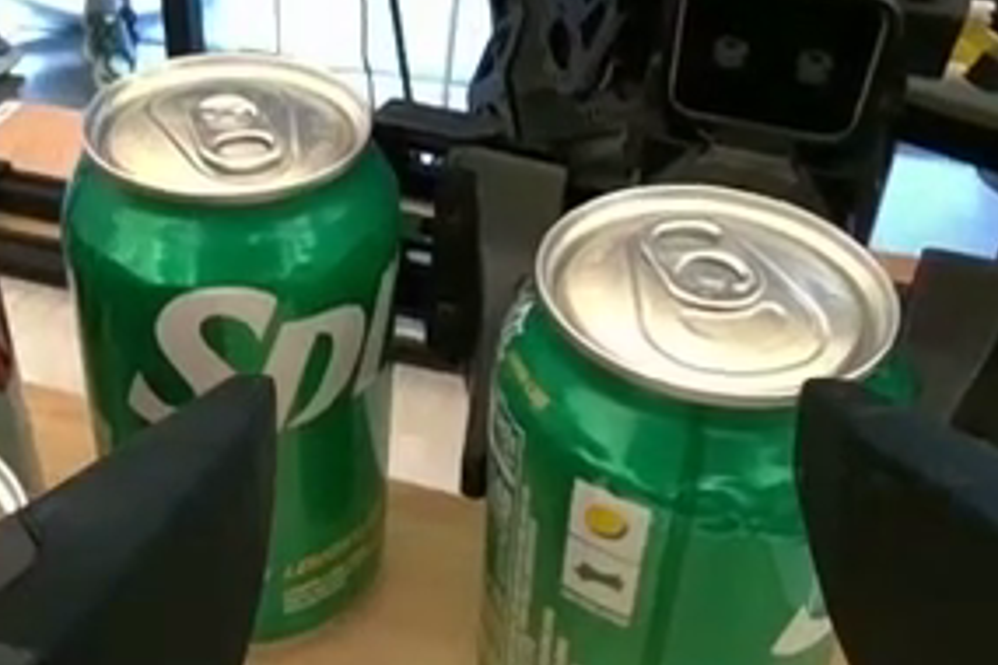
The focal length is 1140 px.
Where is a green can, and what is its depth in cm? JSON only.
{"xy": [229, 211], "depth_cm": 19.9}
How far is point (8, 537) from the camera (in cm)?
7.4
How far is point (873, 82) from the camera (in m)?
0.245
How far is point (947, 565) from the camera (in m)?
0.074
